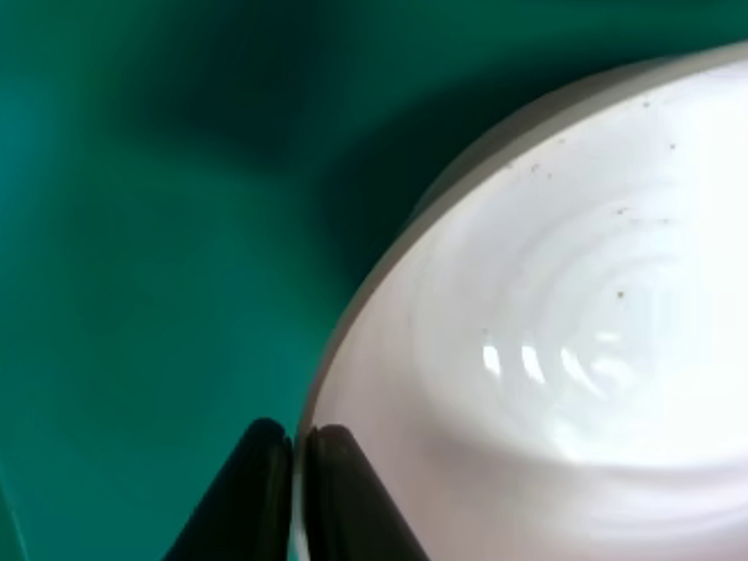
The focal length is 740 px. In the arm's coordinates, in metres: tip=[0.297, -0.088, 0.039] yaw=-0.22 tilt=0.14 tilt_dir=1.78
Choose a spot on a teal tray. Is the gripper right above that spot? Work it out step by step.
Teal tray: at (124, 55)
Spot straight below the gripper: (309, 299)
Gap right in the picture ≈ -0.032 m
Gap up in the picture ≈ 0.044 m
Picture right, in the arm's axes = (cos(yaw), sin(yaw)) = (cos(-0.22), sin(-0.22)) = (0.976, -0.218)
Picture up, in the arm's axes = (-sin(yaw), cos(yaw)) = (0.218, 0.976)
Move = gap right × picture right + gap up × picture up = -0.032 × (0.976, -0.218) + 0.044 × (0.218, 0.976) = (-0.022, 0.050) m
Target = tip + move = (0.297, -0.088) + (-0.022, 0.050) = (0.275, -0.038) m
Length of the move = √((-0.022)² + 0.050²) = 0.055 m
Lined up (within 0.02 m)? 0.055 ≥ 0.02, so no
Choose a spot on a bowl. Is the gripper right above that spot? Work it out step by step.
Bowl: at (671, 381)
Spot straight below the gripper: (309, 299)
Gap right in the picture ≈ 0.065 m
Gap up in the picture ≈ -0.011 m
Picture right, in the arm's axes = (cos(yaw), sin(yaw)) = (cos(-0.22), sin(-0.22)) = (0.976, -0.218)
Picture up, in the arm's axes = (-sin(yaw), cos(yaw)) = (0.218, 0.976)
Move = gap right × picture right + gap up × picture up = 0.065 × (0.976, -0.218) + (-0.011) × (0.218, 0.976) = (0.061, -0.025) m
Target = tip + move = (0.297, -0.088) + (0.061, -0.025) = (0.358, -0.113) m
Length of the move = √(0.061² + (-0.025)²) = 0.066 m
Lined up (within 0.02 m)? 0.066 ≥ 0.02, so no
